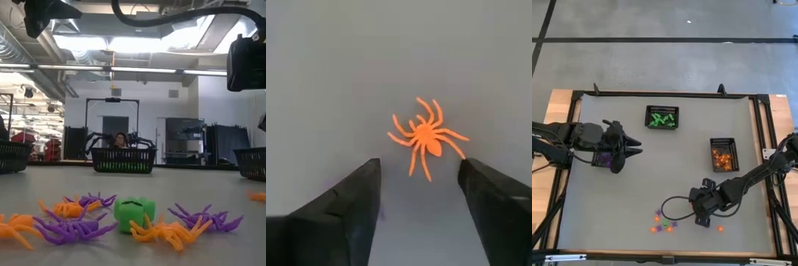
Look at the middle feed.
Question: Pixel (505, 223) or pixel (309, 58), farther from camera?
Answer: Pixel (309, 58)

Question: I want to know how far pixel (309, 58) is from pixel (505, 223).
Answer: ~10.8 centimeters

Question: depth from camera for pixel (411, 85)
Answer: ~11.1 centimeters

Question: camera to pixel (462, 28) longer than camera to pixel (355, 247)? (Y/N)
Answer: Y

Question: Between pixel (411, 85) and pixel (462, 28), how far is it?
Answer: ~3.4 centimeters

